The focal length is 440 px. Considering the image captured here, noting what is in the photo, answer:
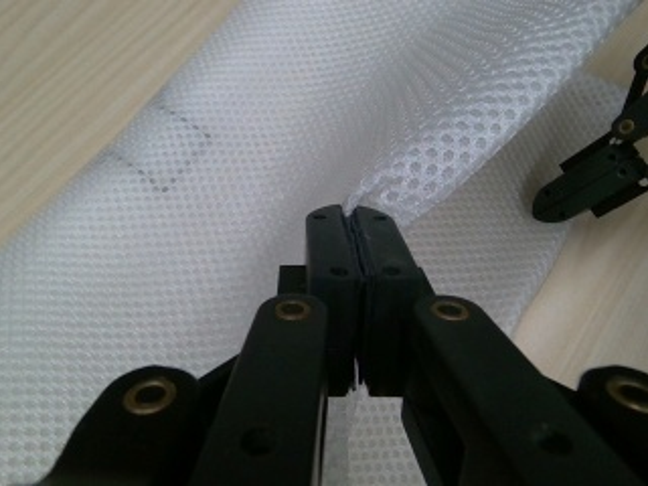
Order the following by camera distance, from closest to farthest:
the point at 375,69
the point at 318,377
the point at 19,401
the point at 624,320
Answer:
the point at 318,377 < the point at 19,401 < the point at 624,320 < the point at 375,69

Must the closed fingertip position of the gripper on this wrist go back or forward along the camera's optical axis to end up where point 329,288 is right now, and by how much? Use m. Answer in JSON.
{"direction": "back", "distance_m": 0.031}

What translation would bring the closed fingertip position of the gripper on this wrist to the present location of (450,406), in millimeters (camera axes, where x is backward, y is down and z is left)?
(52, 15, -10)

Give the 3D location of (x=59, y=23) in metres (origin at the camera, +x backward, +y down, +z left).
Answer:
(-0.226, -0.115, 0.139)

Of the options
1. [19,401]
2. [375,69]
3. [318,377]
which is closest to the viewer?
[318,377]

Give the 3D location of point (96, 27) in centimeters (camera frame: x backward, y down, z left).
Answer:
(-22.6, -11.3, 11.9)

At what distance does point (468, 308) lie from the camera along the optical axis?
75 millimetres

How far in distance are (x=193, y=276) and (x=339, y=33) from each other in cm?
14.3

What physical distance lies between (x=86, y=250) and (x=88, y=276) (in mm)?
11

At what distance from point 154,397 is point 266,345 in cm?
1.7

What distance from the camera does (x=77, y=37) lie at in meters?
0.22

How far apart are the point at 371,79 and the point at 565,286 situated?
12.9 centimetres

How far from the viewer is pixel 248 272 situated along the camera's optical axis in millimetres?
181

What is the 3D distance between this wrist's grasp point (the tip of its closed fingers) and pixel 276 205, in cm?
8.5

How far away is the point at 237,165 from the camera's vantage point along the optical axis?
196 millimetres

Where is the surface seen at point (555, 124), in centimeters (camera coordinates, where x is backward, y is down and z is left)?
(-21.6, -5.8, -11.3)

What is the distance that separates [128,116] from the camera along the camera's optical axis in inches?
8.27

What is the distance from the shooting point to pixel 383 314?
0.08m

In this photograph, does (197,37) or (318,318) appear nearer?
(318,318)

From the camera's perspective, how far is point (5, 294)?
174 millimetres

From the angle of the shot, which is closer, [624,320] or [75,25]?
[624,320]

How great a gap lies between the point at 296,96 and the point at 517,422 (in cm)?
18.7

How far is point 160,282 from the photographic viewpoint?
0.584 ft

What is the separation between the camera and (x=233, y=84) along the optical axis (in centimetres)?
21.1

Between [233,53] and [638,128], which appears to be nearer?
[638,128]

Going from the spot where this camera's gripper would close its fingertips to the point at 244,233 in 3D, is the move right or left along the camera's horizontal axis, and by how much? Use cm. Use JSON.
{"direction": "left", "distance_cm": 4.1}

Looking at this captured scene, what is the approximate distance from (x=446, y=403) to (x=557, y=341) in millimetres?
147
